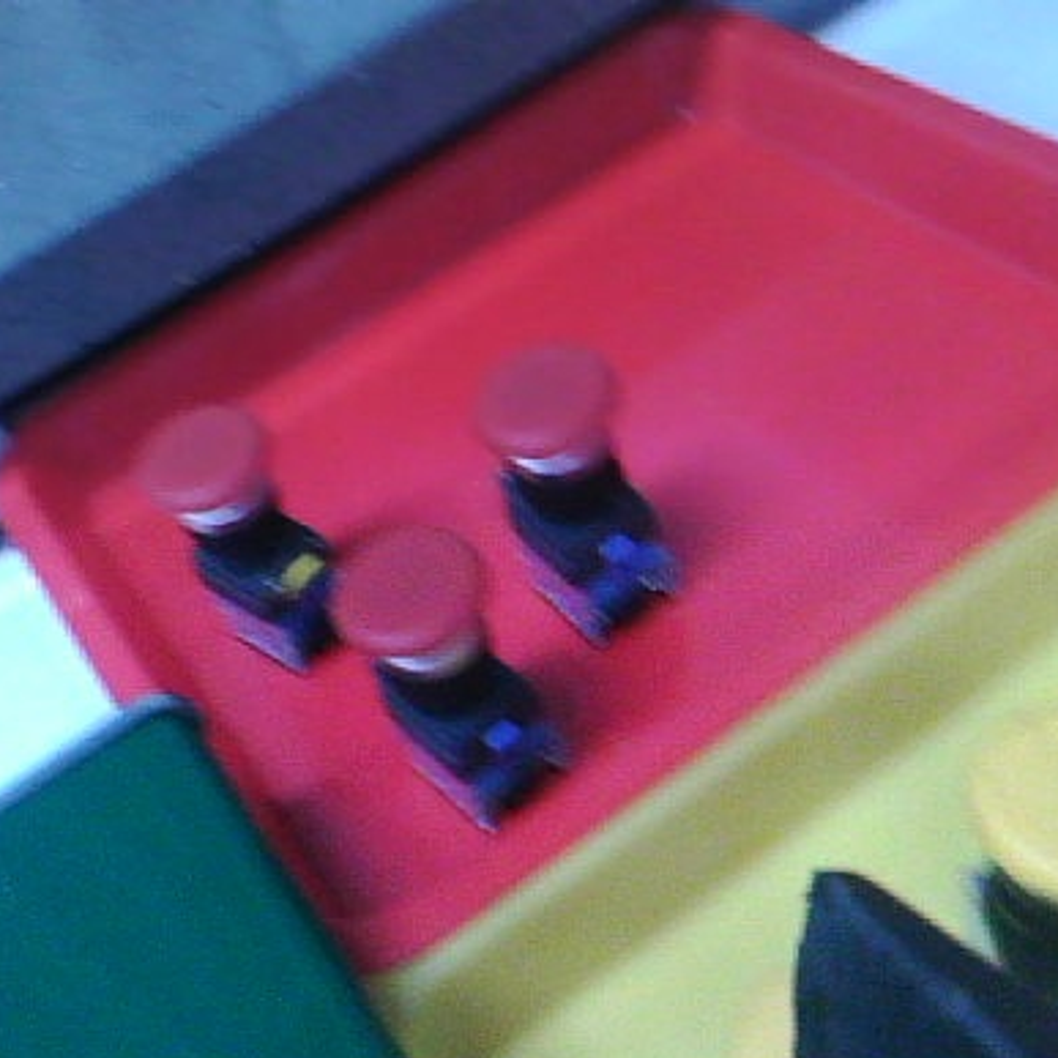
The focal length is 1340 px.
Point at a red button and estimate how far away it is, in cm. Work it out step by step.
Position in the image: (408, 600)
Opposite edges: (337, 591), (482, 591)
Span in pixels = 482 - 337 = 145 px
Actual span ~ 3.5 cm
Depth = focal length * actual span / span in pixels = 1340 * 3.5 / 145 = 32.3 cm
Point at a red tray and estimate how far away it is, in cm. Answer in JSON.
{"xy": [876, 307], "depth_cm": 42.8}
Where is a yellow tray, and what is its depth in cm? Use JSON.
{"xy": [567, 1026], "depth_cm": 31.7}
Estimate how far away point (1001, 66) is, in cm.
47.8
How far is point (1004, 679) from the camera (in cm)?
33.5
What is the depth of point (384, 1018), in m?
0.298
